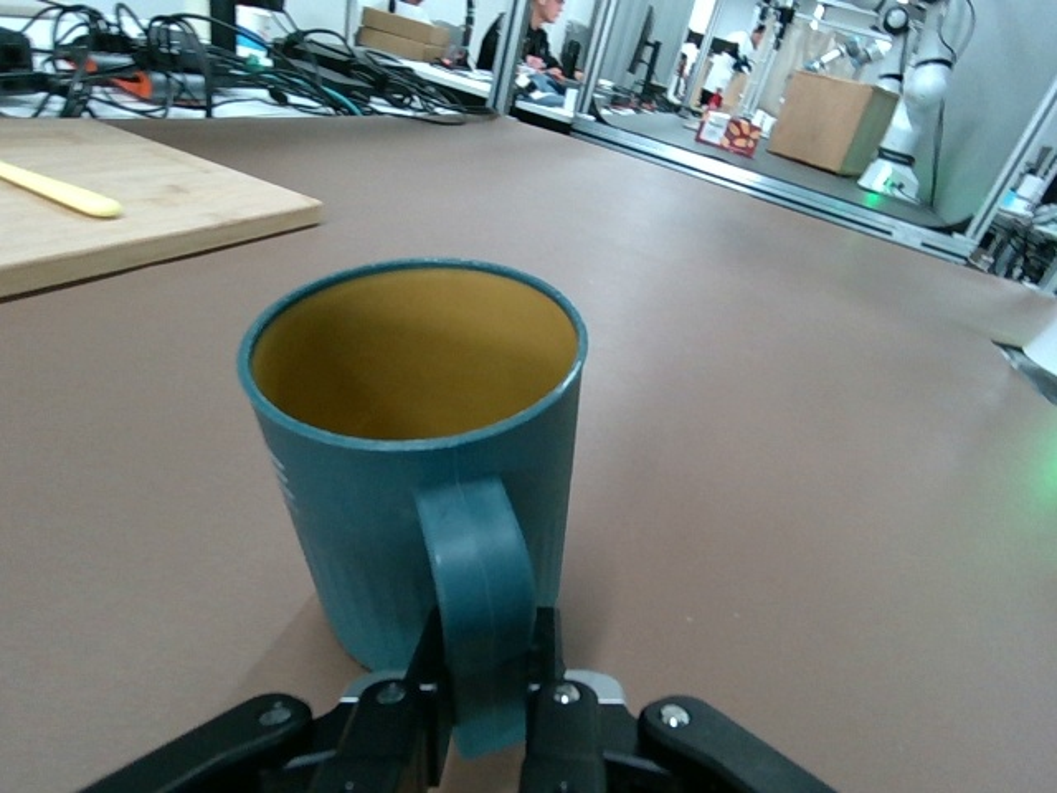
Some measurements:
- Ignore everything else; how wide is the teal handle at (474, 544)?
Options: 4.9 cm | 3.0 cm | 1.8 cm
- 1.8 cm
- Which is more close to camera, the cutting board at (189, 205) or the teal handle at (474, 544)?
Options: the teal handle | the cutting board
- the teal handle
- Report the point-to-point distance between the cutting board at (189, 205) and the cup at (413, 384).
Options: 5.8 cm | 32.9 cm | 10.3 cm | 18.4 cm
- 32.9 cm
